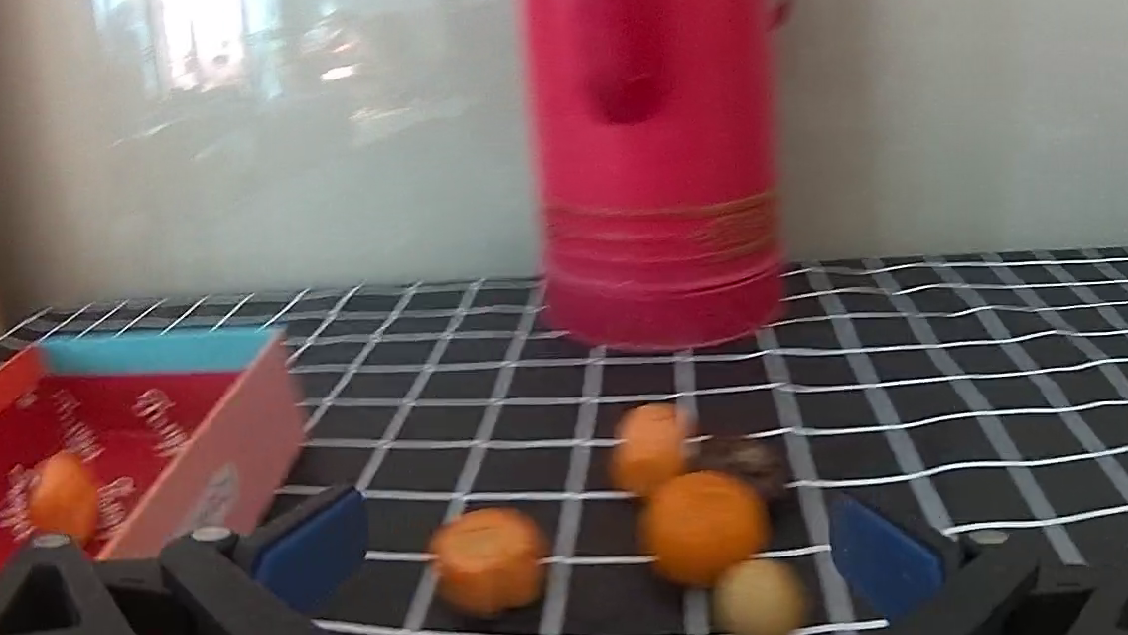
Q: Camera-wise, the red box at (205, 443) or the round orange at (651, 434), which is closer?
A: The red box is nearer.
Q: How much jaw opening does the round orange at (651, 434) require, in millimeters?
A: Something like 27 mm.
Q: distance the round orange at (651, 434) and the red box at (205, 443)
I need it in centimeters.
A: Estimated: 16.5 cm.
